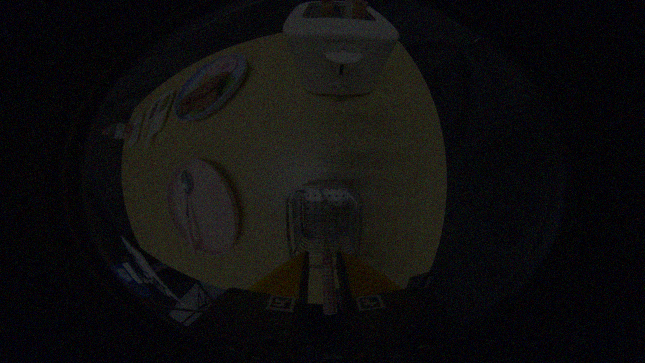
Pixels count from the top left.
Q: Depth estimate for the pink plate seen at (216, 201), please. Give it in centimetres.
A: ~24.6 centimeters.
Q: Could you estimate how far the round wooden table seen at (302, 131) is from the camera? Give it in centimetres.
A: ~24.8 centimeters.
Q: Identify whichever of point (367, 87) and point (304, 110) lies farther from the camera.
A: Point (304, 110).
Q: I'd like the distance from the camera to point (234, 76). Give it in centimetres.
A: ~21.8 centimeters.
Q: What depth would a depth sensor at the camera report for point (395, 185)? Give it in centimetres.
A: ~25.6 centimeters.
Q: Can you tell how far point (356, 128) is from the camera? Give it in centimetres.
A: ~24.7 centimeters.
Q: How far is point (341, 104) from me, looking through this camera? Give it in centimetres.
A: ~24.3 centimeters.
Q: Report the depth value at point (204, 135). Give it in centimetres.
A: ~24.0 centimeters.
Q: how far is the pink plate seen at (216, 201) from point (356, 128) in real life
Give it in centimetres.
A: ~28.7 centimeters.
